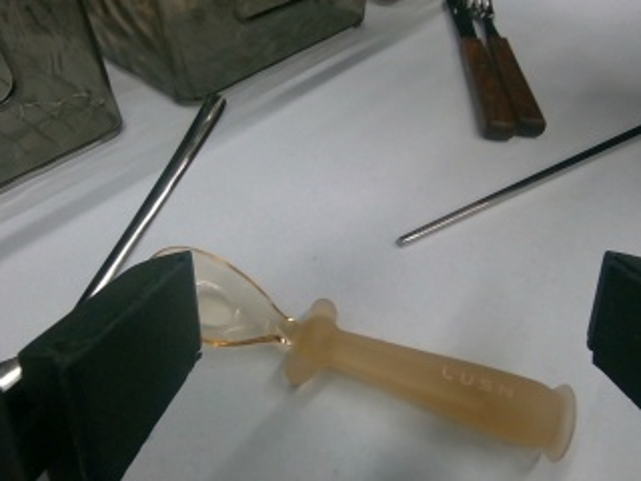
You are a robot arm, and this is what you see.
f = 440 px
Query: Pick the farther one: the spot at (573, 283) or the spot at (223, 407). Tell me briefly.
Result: the spot at (573, 283)
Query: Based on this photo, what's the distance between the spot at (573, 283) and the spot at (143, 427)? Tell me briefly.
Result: About 15.6 cm, straight-line.
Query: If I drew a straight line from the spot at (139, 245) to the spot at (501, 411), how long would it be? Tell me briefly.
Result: Best guess: 13.2 cm.
